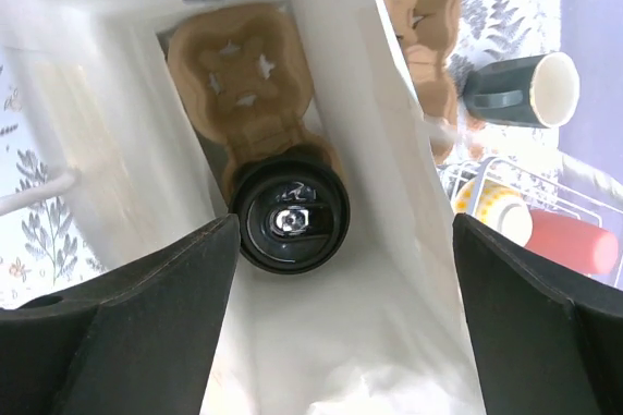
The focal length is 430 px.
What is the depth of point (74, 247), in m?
0.349
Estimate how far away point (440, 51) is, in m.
0.451
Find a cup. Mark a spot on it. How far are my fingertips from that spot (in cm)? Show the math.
Where the fingertips would meet: pixel (344, 224), depth ≈ 14.9 cm
Cup: pixel (534, 90), depth ≈ 44.8 cm
Ahead = object depth − fingertip depth = 44.8 − 14.9 = 29.9 cm
Right of the fingertips ≈ 19.6 cm
Down from the fingertips ≈ -10.2 cm
Total distance = √(ahead² + right² + down²) = √(29.9² + 19.6² + (-10.2)²) = 37.2 cm
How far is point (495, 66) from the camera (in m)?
0.504
